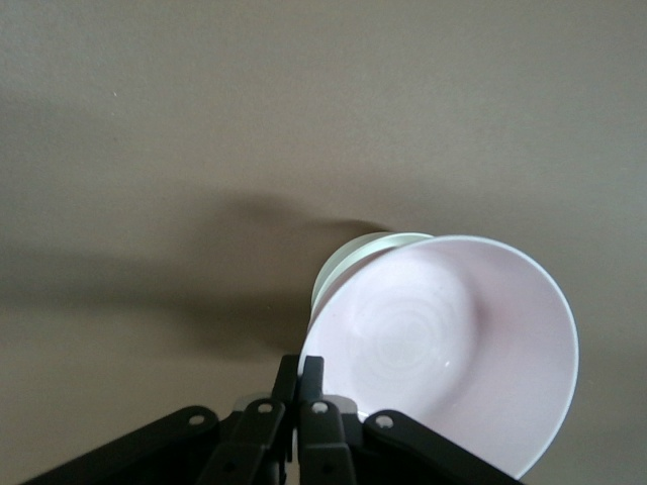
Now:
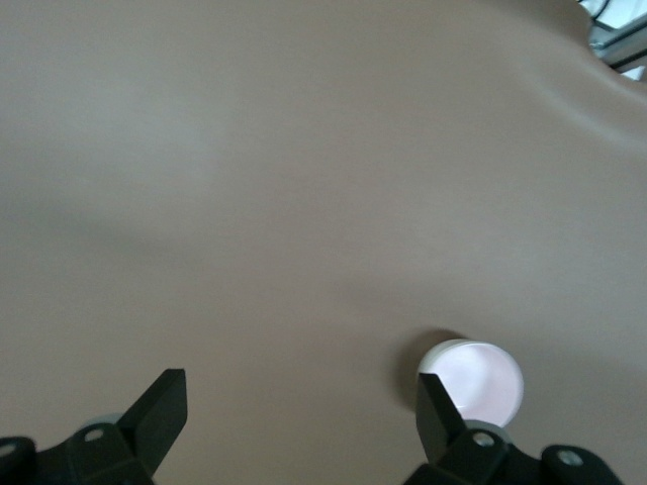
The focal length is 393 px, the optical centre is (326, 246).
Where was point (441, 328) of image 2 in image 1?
[342, 218]
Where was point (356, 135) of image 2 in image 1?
out of view
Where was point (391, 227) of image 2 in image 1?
[199, 16]
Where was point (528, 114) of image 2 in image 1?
out of view
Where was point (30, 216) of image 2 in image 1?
out of view
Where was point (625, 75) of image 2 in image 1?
out of view
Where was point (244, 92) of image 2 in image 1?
out of view
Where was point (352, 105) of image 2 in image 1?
out of view
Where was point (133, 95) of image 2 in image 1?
out of view
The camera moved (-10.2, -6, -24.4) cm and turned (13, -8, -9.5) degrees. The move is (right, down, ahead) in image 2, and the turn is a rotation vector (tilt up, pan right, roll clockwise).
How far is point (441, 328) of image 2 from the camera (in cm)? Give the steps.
In image 1: (342, 218)
Lens distortion: small
With the camera's turn undone = (342, 218) rotated by (-13, 8, 9.5) degrees = (395, 316)
Shift in x = 395 - 441 = -46 px
Pixels from centre = 395 - 326 = 69 px
Depth = (focal length * move right - pixels from centre * move ahead) / shift = (393 * (-10.2) - 69 * (-24.4)) / (-46) = (-4008.6 - (-1683.6)) / (-46) = -2325 / (-46) = 50.5 cm
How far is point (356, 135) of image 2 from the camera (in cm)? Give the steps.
In image 1: out of view, so can't triangulate
Depth by eye: about 48.0 cm
